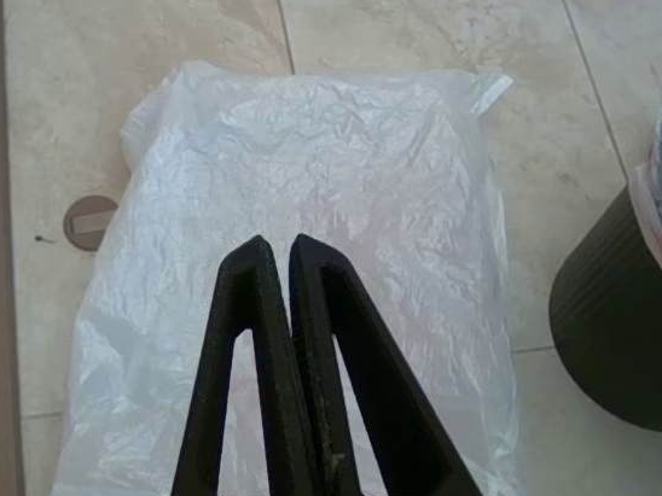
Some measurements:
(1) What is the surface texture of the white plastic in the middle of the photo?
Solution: Wrinkled and crinkly
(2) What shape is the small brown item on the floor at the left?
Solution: It is round, like a flat disc.
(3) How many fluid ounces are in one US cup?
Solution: 8 fluid ounces
(4) How much distance separates the camera from the bin at 639,337? Round it.
Solution: 60 cm
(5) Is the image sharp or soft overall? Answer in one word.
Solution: Soft
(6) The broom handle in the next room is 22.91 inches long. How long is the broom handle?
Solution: 22.91 inches
